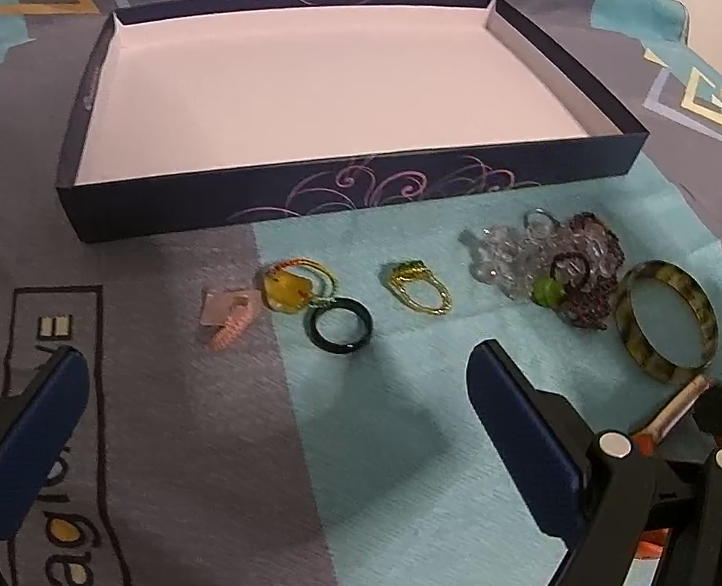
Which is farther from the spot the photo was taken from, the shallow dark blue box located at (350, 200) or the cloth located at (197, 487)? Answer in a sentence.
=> The shallow dark blue box is more distant.
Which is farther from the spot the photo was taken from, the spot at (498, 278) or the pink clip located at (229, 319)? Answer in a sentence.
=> The spot at (498, 278) is more distant.
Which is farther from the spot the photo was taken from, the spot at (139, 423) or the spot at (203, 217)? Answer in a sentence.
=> The spot at (203, 217) is more distant.
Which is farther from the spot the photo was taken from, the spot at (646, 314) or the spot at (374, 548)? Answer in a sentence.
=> The spot at (646, 314) is more distant.
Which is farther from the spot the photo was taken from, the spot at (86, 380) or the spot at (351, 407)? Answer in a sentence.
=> The spot at (351, 407) is more distant.
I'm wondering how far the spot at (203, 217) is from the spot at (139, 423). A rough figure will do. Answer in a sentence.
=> My estimate is 0.09 metres.
